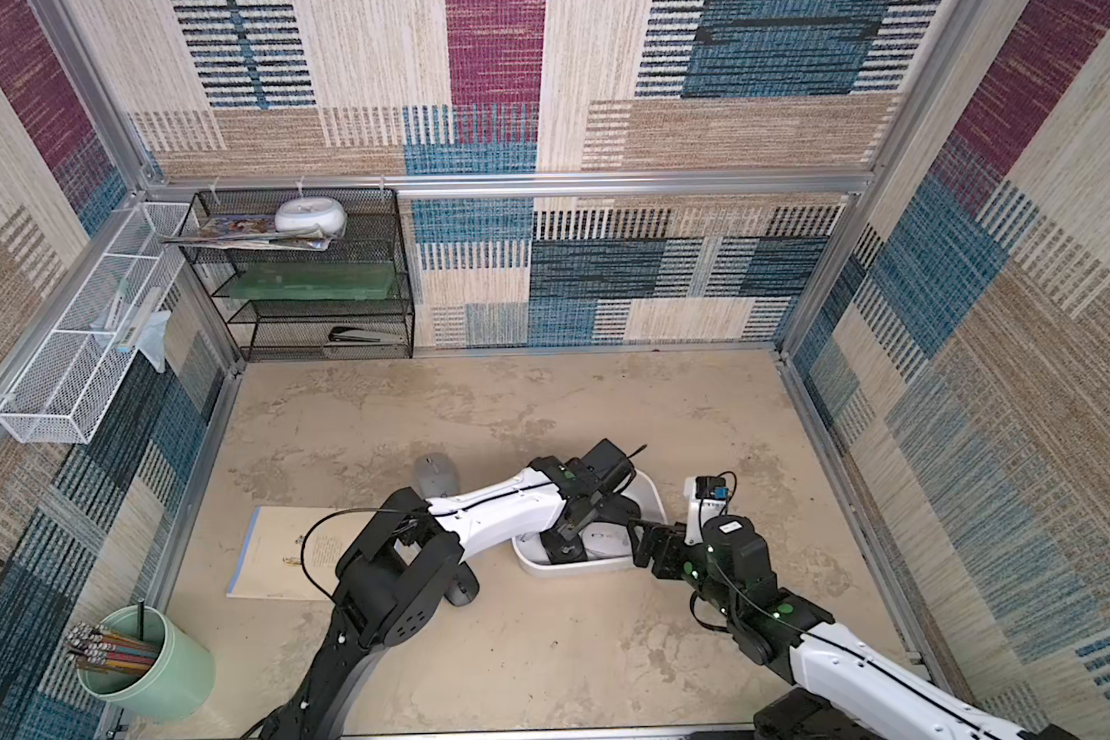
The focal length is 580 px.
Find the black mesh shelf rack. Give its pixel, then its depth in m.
(304, 273), 1.090 m
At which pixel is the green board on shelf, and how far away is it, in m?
(309, 281), 0.986 m
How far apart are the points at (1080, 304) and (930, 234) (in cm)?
26.3
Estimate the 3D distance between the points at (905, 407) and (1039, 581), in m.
0.311
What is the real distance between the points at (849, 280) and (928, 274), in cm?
19.5
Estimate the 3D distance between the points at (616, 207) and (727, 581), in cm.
66.4
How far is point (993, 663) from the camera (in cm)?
77.9
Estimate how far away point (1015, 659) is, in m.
0.743
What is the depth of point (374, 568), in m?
0.563
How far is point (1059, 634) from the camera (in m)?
0.681
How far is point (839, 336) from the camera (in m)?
1.104
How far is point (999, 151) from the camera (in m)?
0.742
